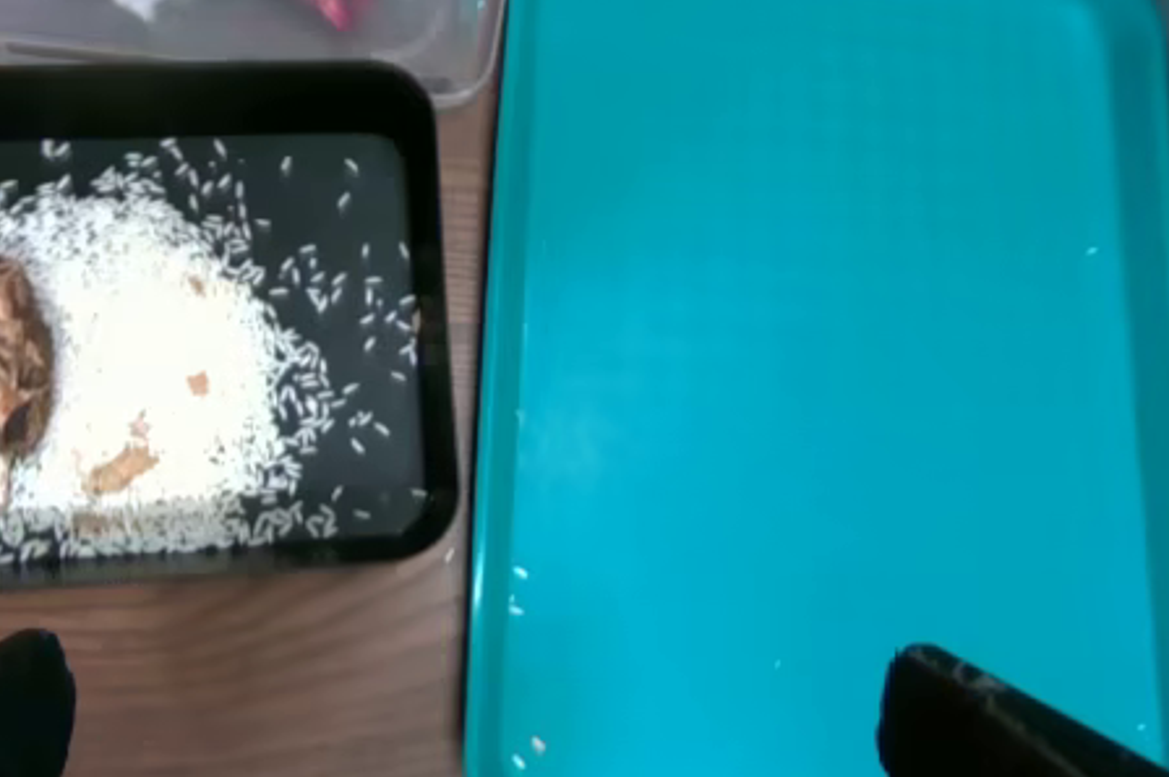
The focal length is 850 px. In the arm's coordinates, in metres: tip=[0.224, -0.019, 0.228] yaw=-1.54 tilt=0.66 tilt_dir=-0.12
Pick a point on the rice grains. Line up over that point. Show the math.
Rice grains: pixel (142, 350)
Spot straight below the gripper: (406, 583)
Gap right in the image ≈ -0.103 m
Gap up in the image ≈ 0.087 m
Image right, in the arm's axes = (cos(yaw), sin(yaw)) = (cos(-1.54), sin(-1.54)) = (0.031, -1.000)
Image up, in the arm's axes = (-sin(yaw), cos(yaw)) = (1.000, 0.031)
Move = gap right × image right + gap up × image up = -0.103 × (0.031, -1.000) + 0.087 × (1.000, 0.031) = (0.084, 0.106) m
New position = tip + move = (0.224, -0.019) + (0.084, 0.106) = (0.308, 0.087) m
Distance to move = √(0.084² + 0.106²) = 0.135 m
Lined up to begin with (within 0.02 m)? 0.135 ≥ 0.02, so no
